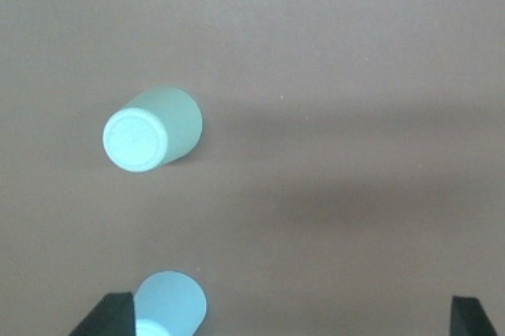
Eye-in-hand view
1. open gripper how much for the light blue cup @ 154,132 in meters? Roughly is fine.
About 0.07 m
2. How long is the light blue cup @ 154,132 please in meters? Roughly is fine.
About 0.10 m
